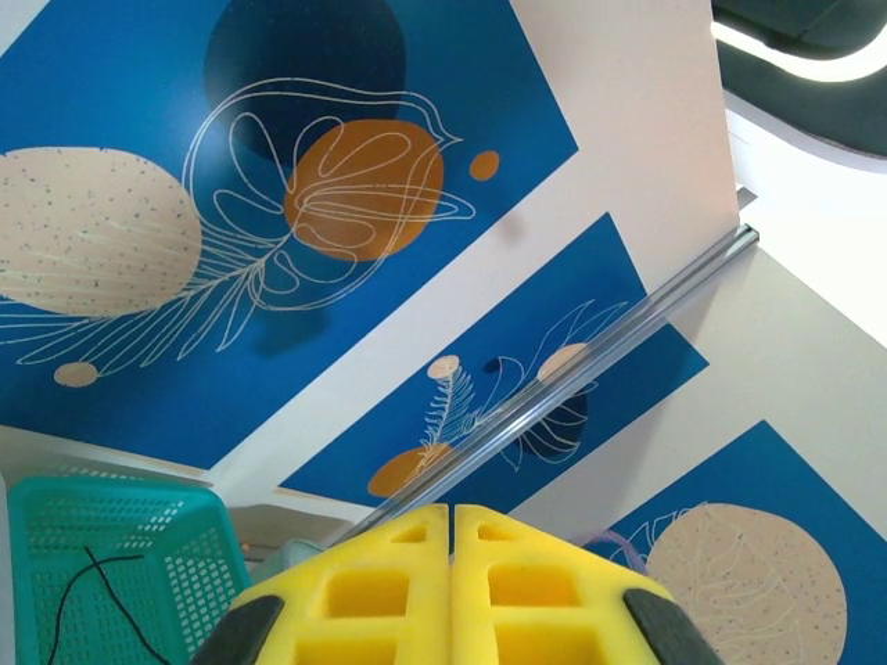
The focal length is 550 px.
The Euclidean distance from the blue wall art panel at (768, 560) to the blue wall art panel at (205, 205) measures 0.81 meters.
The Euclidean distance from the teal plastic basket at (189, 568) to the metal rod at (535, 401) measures 0.58 meters.
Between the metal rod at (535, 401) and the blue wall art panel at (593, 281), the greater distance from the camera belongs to the metal rod.
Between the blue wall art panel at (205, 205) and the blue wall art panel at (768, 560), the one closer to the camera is the blue wall art panel at (205, 205).
